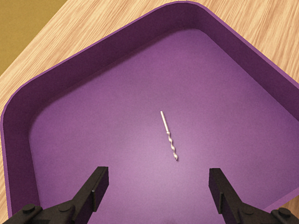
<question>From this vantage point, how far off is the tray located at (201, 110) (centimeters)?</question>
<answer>I'd estimate 24.2 cm.</answer>
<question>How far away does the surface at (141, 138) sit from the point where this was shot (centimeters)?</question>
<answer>I'd say 24.7 cm.</answer>
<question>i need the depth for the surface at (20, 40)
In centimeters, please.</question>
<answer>Estimated at 183.1 cm.</answer>
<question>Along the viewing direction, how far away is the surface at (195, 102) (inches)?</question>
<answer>Roughly 9.8 in from the viewpoint.</answer>
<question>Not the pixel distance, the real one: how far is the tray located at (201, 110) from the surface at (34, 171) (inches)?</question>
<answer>My estimate is 8.0 in.</answer>
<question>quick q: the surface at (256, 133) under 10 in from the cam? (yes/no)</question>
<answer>yes</answer>
